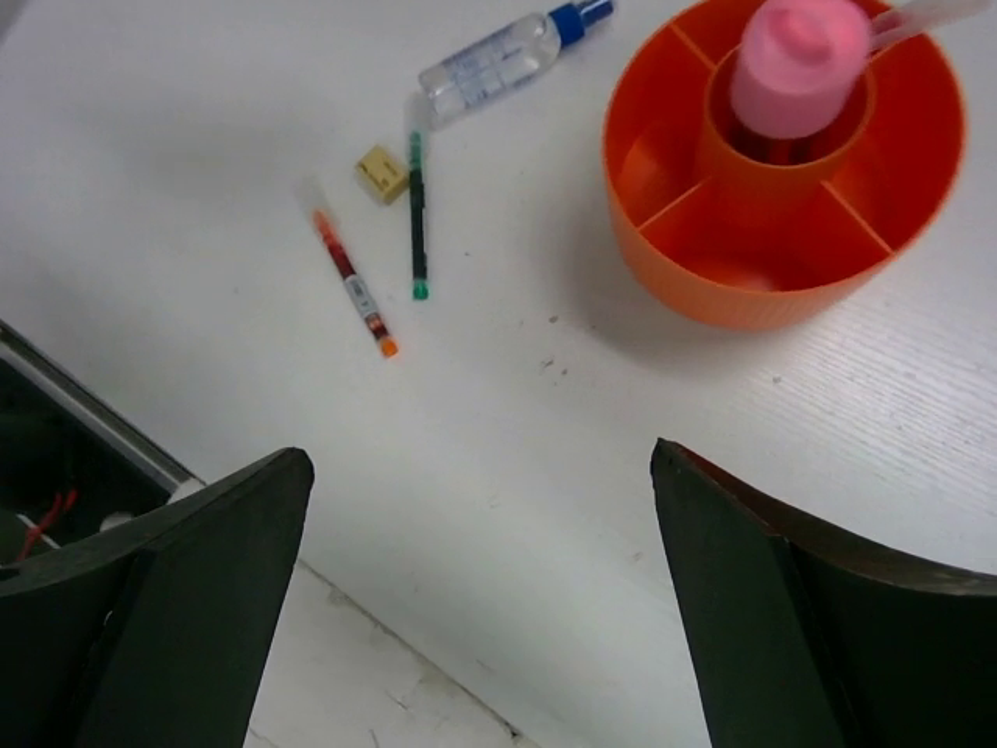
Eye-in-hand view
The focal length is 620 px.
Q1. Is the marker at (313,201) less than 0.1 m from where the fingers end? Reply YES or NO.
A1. NO

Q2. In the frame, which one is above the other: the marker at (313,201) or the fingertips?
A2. the marker at (313,201)

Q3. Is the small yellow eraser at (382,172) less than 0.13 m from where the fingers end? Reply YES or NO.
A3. NO

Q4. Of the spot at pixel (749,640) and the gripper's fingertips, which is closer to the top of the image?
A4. the gripper's fingertips

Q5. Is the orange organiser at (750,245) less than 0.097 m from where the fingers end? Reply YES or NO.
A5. NO

